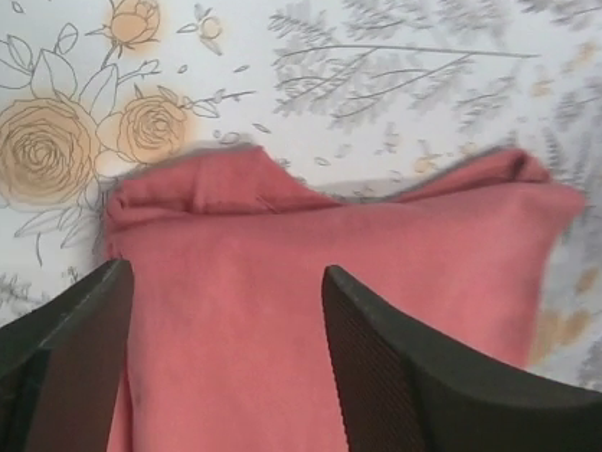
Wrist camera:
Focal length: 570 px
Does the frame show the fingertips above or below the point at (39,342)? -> Above.
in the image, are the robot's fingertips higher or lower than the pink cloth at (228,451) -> Higher.
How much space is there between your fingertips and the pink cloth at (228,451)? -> ~0.134m.
